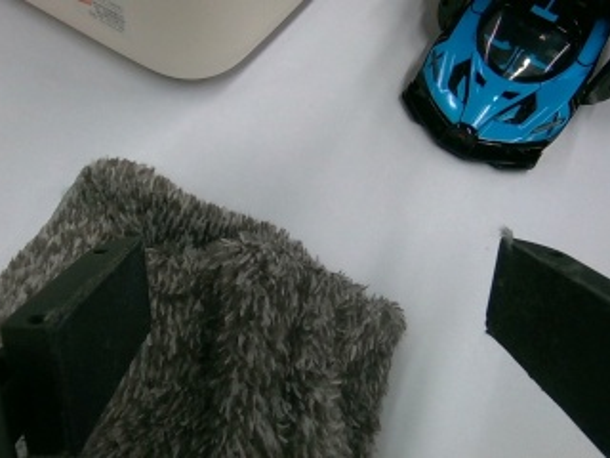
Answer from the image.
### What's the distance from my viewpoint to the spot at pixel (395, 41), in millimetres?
218 mm

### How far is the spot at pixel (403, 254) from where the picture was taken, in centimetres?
16.9 cm

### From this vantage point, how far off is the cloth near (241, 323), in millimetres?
105 mm

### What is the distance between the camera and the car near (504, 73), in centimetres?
18.4 cm

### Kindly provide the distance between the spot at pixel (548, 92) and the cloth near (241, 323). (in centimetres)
16.6 cm

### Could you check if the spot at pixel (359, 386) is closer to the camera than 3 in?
no

